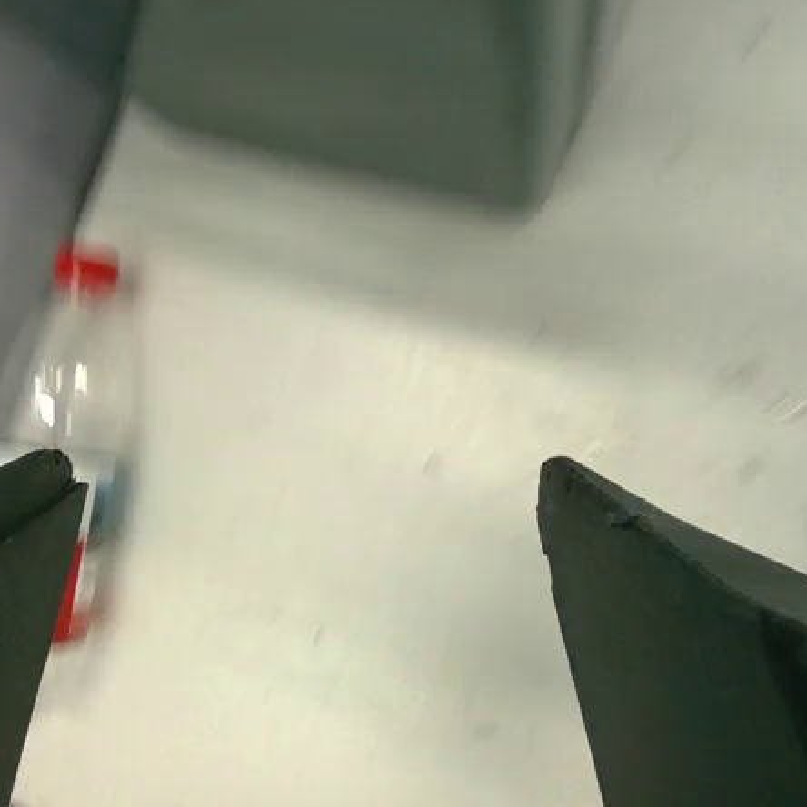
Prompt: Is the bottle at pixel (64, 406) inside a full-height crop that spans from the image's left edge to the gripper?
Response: yes

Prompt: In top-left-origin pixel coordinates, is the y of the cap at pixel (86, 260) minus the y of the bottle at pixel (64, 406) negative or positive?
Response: negative

